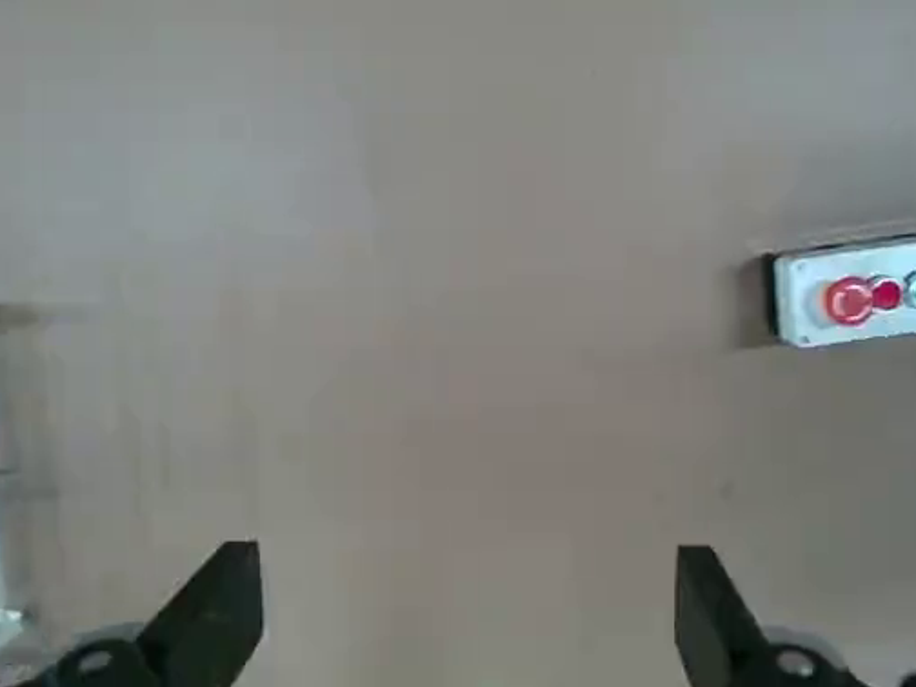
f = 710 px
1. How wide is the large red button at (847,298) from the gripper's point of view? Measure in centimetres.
3.5
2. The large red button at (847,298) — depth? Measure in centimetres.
53.5
